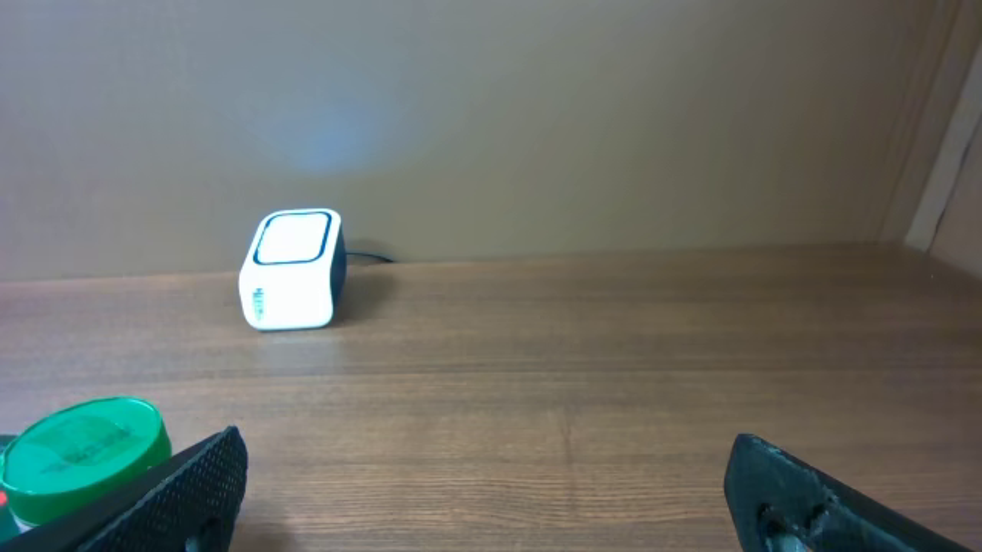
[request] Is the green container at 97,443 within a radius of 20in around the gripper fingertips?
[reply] yes
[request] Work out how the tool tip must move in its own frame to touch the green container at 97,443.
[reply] left 7.6in, down 4.2in, forward 4.5in
